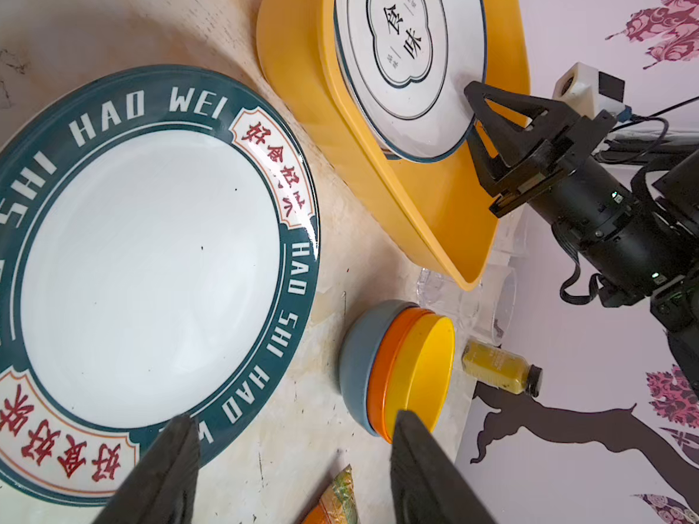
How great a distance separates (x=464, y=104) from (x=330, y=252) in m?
0.186

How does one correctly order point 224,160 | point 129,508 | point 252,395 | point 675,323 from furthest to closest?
point 675,323 → point 252,395 → point 224,160 → point 129,508

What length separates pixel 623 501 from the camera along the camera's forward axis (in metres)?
0.748

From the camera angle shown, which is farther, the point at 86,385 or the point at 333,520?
the point at 333,520

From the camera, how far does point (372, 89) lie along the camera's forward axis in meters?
0.291

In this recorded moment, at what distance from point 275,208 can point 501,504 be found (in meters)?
0.779

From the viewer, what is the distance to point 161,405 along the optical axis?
0.209 meters

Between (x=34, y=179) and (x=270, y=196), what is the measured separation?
132mm

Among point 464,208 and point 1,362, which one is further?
point 464,208

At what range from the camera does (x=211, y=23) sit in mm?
198

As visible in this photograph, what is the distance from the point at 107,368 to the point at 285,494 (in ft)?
0.768

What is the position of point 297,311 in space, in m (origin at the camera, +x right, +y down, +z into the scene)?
(-0.037, 0.030, 0.273)

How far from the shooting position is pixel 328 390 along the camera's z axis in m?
0.381

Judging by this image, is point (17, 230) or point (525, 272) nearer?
point (17, 230)

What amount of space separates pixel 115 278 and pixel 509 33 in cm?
42.5

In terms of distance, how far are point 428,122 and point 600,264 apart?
6.86 inches

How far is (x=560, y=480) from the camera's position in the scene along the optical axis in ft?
2.586

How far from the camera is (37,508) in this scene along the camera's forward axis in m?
0.182

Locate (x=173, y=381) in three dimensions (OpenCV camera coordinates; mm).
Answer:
(-98, 61, 214)

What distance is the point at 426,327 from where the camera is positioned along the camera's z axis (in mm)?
348

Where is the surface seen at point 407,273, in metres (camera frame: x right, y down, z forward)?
(0.062, 0.009, 0.470)

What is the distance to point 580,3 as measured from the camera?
62.5 centimetres

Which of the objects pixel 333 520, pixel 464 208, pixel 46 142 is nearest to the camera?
pixel 46 142
